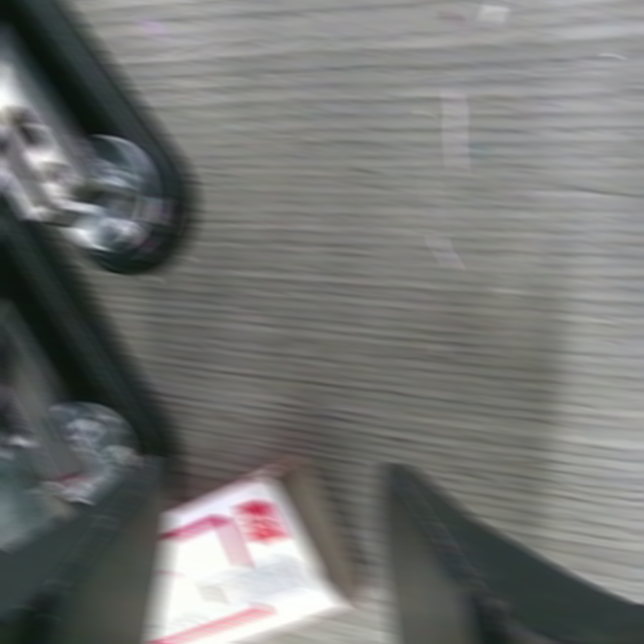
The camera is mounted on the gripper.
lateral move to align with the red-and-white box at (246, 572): Left by 0.7 cm
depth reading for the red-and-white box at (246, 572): 18.2 cm
